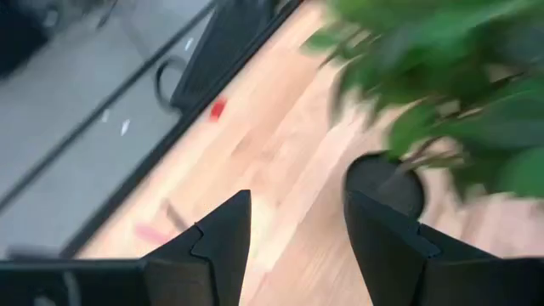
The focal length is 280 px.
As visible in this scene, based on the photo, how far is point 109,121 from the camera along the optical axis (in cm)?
166.3

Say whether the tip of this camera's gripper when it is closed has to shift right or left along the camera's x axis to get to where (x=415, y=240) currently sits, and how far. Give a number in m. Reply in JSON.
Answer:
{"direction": "right", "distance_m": 0.024}

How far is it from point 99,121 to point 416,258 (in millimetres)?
1958

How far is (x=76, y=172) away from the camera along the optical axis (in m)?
1.52

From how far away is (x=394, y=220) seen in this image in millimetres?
77

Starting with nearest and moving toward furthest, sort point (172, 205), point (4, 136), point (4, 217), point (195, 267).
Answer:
point (195, 267), point (172, 205), point (4, 217), point (4, 136)

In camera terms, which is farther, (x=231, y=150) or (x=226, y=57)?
(x=226, y=57)

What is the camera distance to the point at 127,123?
5.403 feet

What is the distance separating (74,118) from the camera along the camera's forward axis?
5.548 feet

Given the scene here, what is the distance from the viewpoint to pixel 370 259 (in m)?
0.08

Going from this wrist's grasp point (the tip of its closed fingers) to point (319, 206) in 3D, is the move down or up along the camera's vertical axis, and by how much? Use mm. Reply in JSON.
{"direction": "down", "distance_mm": 73}

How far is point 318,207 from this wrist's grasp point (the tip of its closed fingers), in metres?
0.41

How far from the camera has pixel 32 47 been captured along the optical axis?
6.509ft

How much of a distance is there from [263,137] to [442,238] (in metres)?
0.51

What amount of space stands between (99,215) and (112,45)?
193.0 cm

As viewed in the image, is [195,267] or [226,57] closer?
[195,267]

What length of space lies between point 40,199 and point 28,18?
4.402 ft

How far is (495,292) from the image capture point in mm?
42

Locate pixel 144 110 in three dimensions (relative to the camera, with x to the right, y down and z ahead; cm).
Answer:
(-79.4, -27.4, 168.3)

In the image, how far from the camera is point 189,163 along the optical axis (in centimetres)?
55.4

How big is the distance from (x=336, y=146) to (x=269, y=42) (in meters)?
0.33

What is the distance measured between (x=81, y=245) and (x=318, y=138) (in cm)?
48.2

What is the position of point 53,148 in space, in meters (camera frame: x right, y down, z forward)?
(-1.301, -0.042, 1.601)

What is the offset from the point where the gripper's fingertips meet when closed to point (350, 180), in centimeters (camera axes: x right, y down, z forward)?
(11.0, 2.1, 32.5)

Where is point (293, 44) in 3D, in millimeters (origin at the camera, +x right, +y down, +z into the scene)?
(48, -276, 683)

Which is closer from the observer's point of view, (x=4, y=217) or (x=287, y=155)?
(x=287, y=155)

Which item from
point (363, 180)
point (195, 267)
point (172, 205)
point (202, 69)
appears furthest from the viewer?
point (202, 69)
